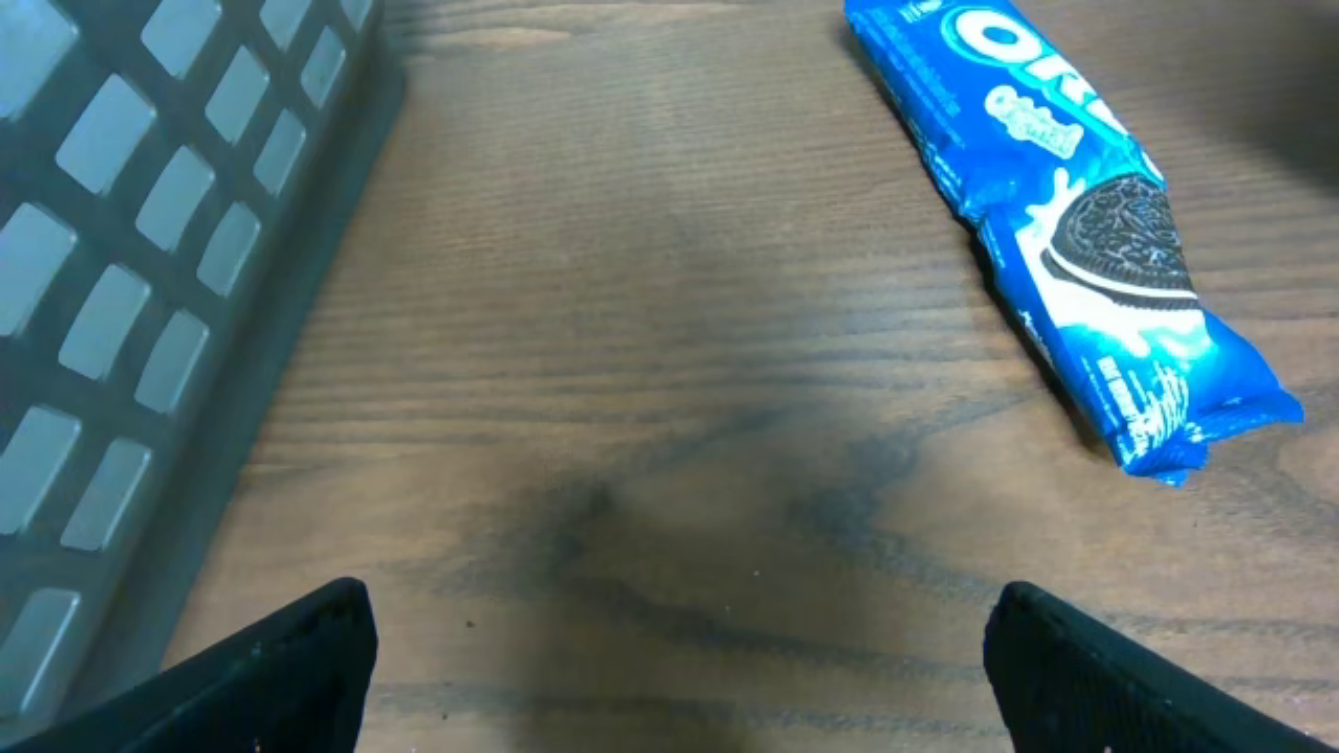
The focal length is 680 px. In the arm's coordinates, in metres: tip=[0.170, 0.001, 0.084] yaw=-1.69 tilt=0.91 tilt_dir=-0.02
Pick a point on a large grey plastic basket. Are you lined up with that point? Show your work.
Large grey plastic basket: pixel (197, 111)
Where the gripper would land if it went straight down: (714, 657)
Error right in the picture ≈ -0.121 m
Error up in the picture ≈ 0.122 m
Picture right, in the arm's axes = (cos(yaw), sin(yaw)) = (cos(-1.69), sin(-1.69)) = (-0.119, -0.993)
Picture up, in the arm's axes = (-sin(yaw), cos(yaw)) = (0.993, -0.119)
Move = error right × picture right + error up × picture up = -0.121 × (-0.119, -0.993) + 0.122 × (0.993, -0.119) = (0.136, 0.106) m
Goal = tip + move = (0.170, 0.001) + (0.136, 0.106) = (0.306, 0.107) m
Length of the move = √(0.136² + 0.106²) = 0.172 m
Lined up (within 0.02 m)? 0.172 ≥ 0.02, so no
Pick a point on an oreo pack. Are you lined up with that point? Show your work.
Oreo pack: pixel (1049, 178)
Where the gripper would land if it went straight down: (714, 657)
Error right in the picture ≈ 0.102 m
Error up in the picture ≈ 0.126 m
Picture right, in the arm's axes = (cos(yaw), sin(yaw)) = (cos(-1.69), sin(-1.69)) = (-0.119, -0.993)
Picture up, in the arm's axes = (-sin(yaw), cos(yaw)) = (0.993, -0.119)
Move = error right × picture right + error up × picture up = 0.102 × (-0.119, -0.993) + 0.126 × (0.993, -0.119) = (0.113, -0.116) m
Goal = tip + move = (0.170, 0.001) + (0.113, -0.116) = (0.283, -0.115) m
Length of the move = √(0.113² + (-0.116)²) = 0.162 m
Lined up (within 0.02 m)? 0.162 ≥ 0.02, so no
